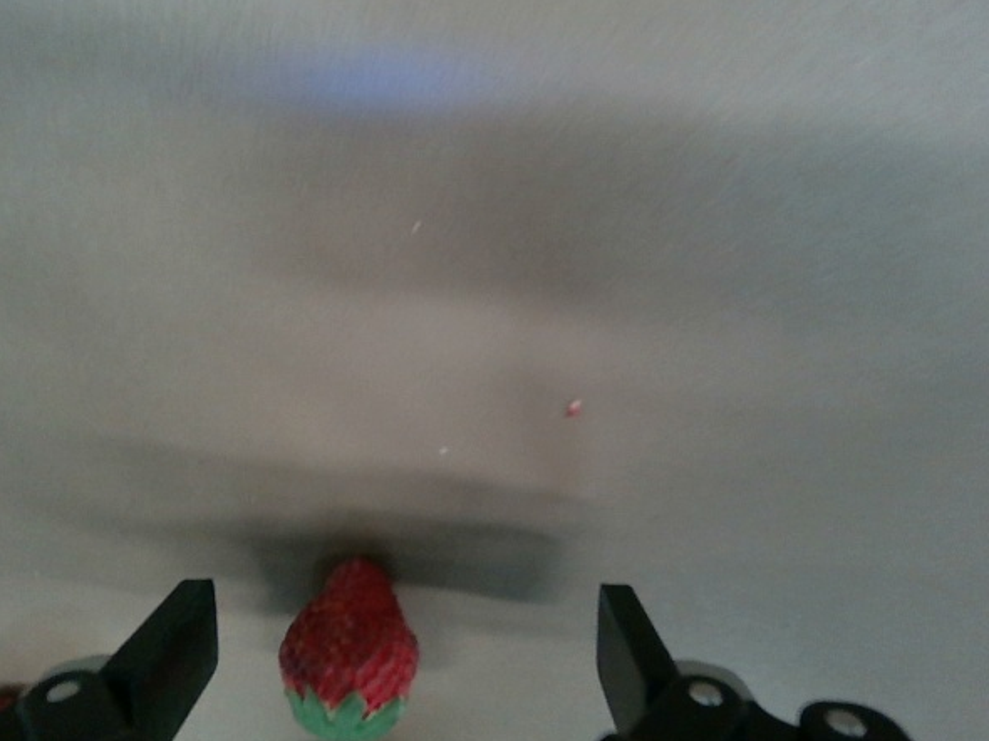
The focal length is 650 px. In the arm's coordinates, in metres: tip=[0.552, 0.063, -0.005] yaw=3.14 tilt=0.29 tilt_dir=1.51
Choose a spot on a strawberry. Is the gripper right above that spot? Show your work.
Strawberry: pixel (349, 647)
Where the gripper would land: (414, 597)
Gap right in the image: about -0.013 m
Gap up in the image: about 0.005 m (measured parallel to the ground, though from here the point appears below the landing spot)
Image right, in the arm's axes = (cos(yaw), sin(yaw)) = (cos(3.14), sin(3.14)) = (-1.000, 0.002)
Image up, in the arm's axes = (-sin(yaw), cos(yaw)) = (-0.002, -1.000)
Move = gap right * image right + gap up * image up = -0.013 * (-1.000, 0.002) + 0.005 * (-0.002, -1.000) = (0.013, -0.005) m
Target = tip + move = (0.552, 0.063) + (0.013, -0.005) = (0.565, 0.058) m
Distance to move = sqrt(0.013^2 + (-0.005)^2) = 0.014 m
Lined up (within 0.02 m)? 0.014 < 0.02, so yes
